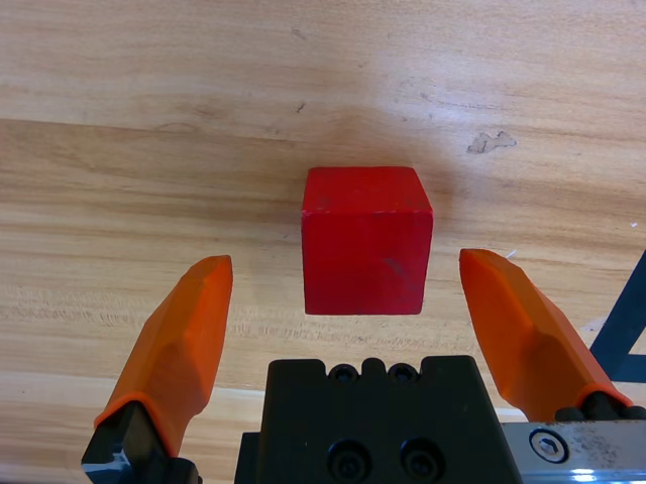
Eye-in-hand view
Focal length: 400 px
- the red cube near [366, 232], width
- Best guess: 3.9 cm.
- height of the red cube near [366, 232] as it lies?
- It's 4.2 cm tall.
